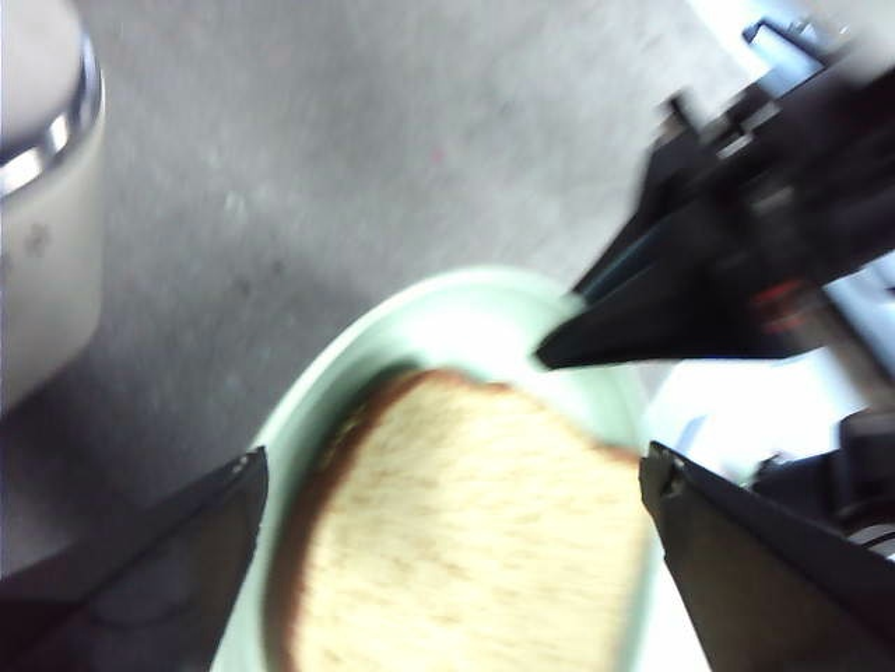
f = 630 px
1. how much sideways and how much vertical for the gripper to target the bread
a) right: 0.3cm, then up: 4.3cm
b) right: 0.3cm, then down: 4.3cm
b) right: 0.3cm, then down: 4.3cm
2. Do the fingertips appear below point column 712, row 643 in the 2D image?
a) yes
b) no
b) no
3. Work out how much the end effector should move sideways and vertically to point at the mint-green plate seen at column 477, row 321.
Right: 0.6cm, then up: 0.5cm.
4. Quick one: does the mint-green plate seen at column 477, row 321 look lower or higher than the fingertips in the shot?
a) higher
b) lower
a) higher
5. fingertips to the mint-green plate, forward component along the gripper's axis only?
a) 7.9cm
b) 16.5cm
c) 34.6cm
a) 7.9cm
